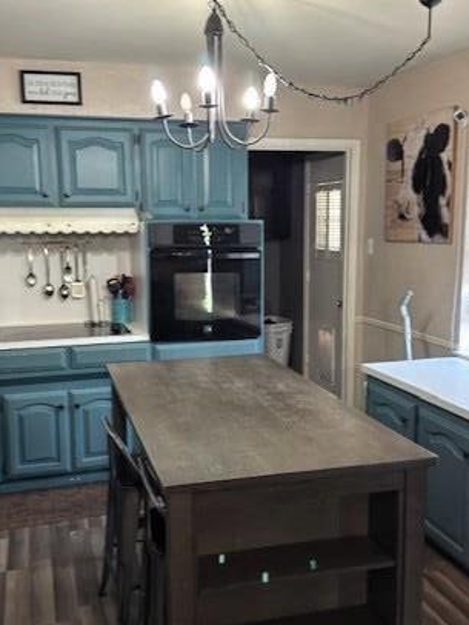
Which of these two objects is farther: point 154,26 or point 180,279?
point 180,279

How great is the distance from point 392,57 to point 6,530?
10.8 ft

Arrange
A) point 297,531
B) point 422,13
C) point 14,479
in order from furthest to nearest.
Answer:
point 14,479 → point 422,13 → point 297,531

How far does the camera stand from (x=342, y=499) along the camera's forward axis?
6.68 feet

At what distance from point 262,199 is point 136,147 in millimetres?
2092

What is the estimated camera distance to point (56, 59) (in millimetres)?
3885

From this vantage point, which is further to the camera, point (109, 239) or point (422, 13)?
point (109, 239)

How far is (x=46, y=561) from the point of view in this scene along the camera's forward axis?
3050mm

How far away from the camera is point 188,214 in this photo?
414 centimetres

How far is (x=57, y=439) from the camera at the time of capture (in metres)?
3.78

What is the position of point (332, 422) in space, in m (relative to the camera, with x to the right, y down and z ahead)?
(0.31, 0.35, 2.14)

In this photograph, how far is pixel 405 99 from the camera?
425cm

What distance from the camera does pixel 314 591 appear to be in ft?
6.82

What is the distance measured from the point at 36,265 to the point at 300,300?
98.9 inches

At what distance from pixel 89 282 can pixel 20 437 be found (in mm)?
1114

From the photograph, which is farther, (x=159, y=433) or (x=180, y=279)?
(x=180, y=279)

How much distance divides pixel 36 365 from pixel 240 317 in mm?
1230

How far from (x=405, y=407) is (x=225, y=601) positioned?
1.46 meters

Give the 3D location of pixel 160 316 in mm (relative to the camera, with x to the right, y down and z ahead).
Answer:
(-428, 23, 3879)

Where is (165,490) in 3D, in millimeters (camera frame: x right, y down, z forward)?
(-169, 434, 1625)

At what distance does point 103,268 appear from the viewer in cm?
435

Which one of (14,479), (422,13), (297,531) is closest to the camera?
(297,531)

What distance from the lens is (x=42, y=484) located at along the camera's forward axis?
387cm
